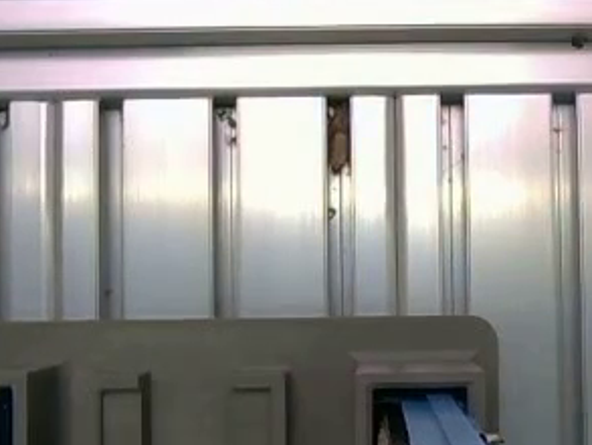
<question>closer to camera: pixel (x=534, y=57) or pixel (x=411, y=367)?</question>
<answer>pixel (x=411, y=367)</answer>
<question>How far is it from pixel (x=89, y=419) over to pixel (x=534, y=57)? Round it.</question>
<answer>8 in</answer>
<question>Report the point-to-point distance between pixel (x=144, y=381) and pixel (x=33, y=270). Round it.</question>
<answer>2 in</answer>
<question>Does pixel (x=33, y=270) lie beyond 21 in of the camera?</question>
<answer>no</answer>
<question>Using depth, how far is pixel (x=411, y=367) from pixel (x=245, y=136)? Round it.</question>
<answer>4 in</answer>
